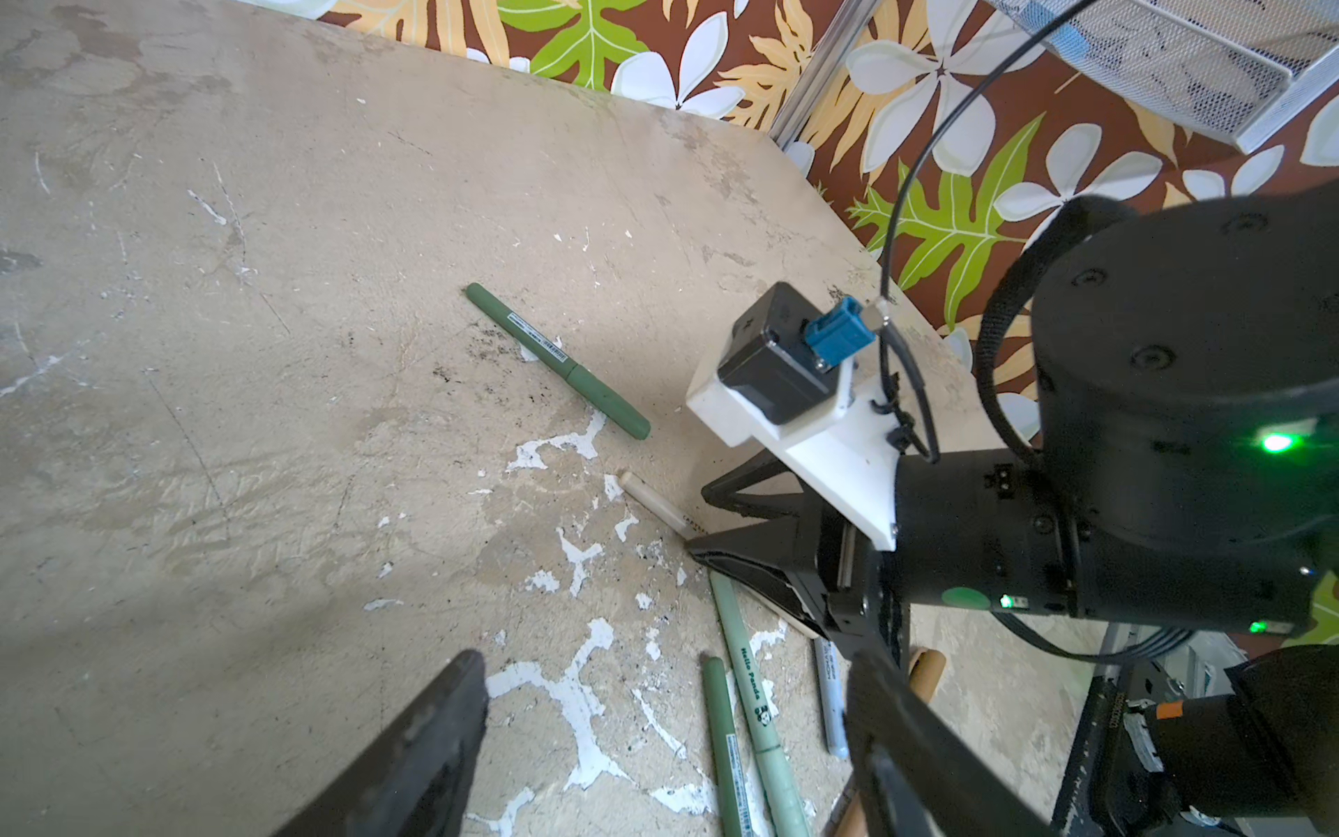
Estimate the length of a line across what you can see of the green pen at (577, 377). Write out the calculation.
Actual size ≈ 13.9 cm
Endpoints: (466, 289), (649, 434)
Apparent size = √((649 − 466)² + (434 − 289)²) = 233 px
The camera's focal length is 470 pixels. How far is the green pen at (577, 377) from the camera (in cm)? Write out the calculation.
Depth = focal length × actual size / apparent size = 470 × 13.9 / 233 = 28.0 cm
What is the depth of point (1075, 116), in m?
0.528
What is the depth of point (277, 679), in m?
0.162
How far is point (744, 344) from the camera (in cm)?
14.8
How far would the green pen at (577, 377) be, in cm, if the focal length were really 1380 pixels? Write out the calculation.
Depth = focal length × actual size / apparent size = 1380 × 13.9 / 233 = 82.3 cm
